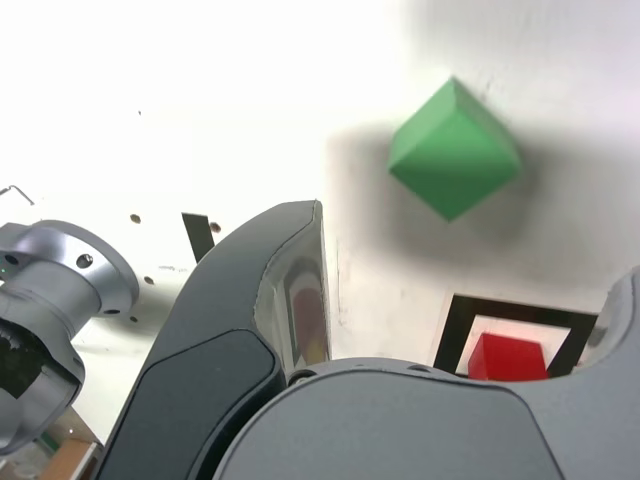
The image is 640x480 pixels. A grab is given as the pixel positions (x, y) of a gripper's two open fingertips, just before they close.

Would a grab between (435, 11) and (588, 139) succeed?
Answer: No

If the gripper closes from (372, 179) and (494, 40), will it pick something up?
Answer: Yes

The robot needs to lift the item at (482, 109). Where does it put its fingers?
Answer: [[388, 76], [507, 196]]

